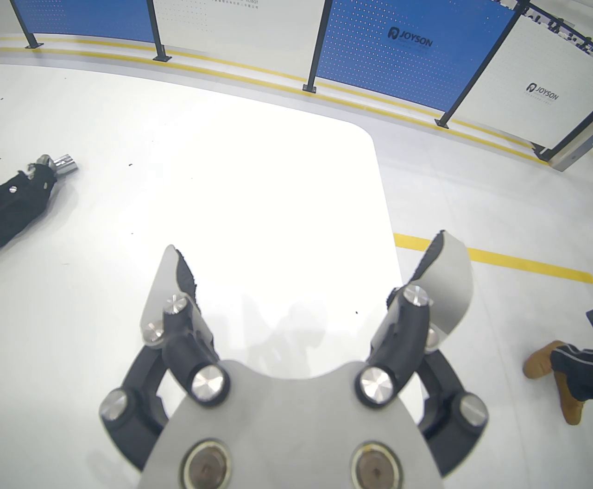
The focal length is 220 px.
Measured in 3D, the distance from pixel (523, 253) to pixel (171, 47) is 3.4 m.
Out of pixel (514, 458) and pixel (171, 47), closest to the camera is pixel (514, 458).
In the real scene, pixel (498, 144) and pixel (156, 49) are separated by 3.6 m, point to point.
